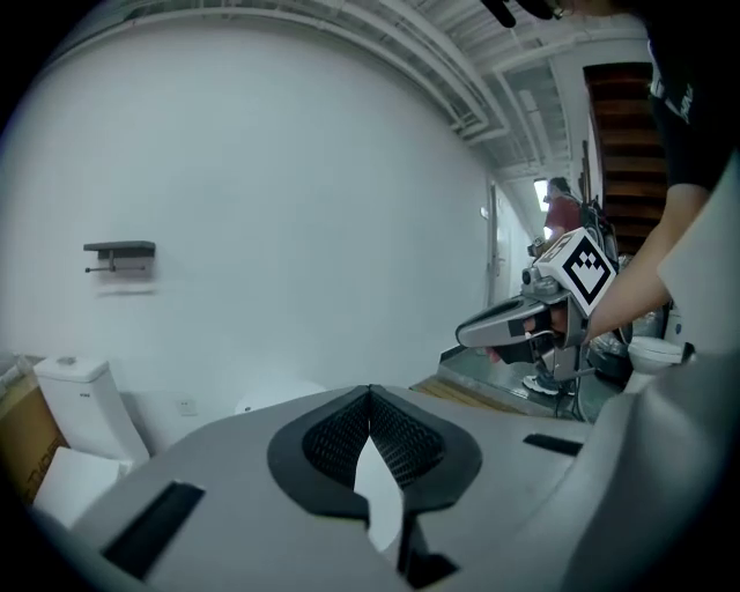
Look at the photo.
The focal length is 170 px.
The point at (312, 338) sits 74.9 cm from the camera.
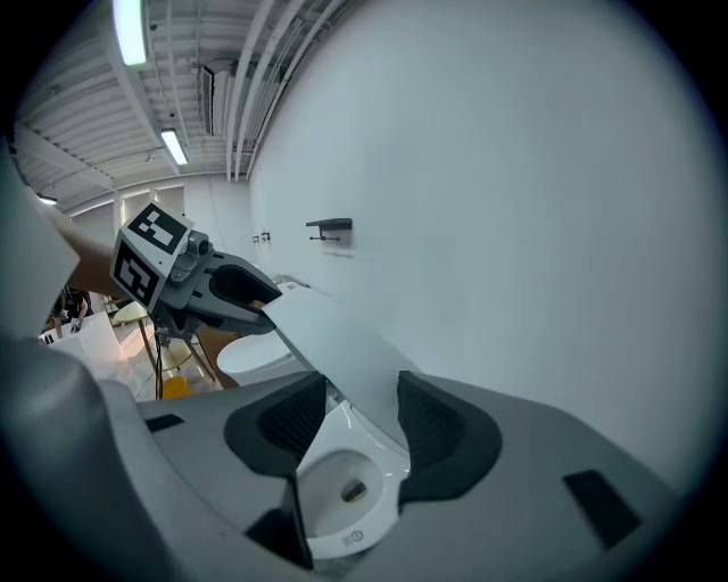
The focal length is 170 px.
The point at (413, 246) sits 52.7 cm from the camera.
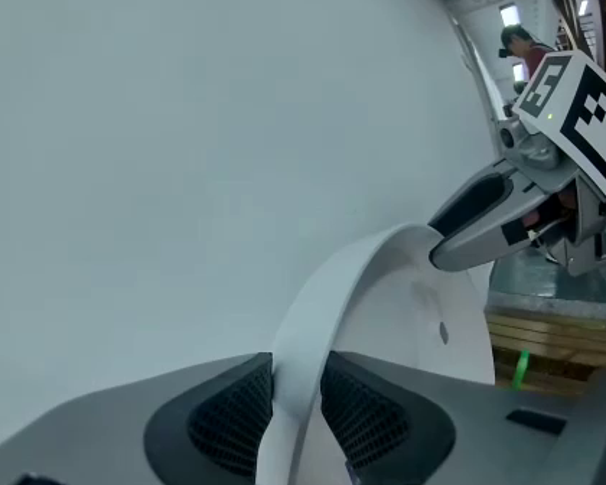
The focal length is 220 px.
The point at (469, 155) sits 81.9 cm from the camera.
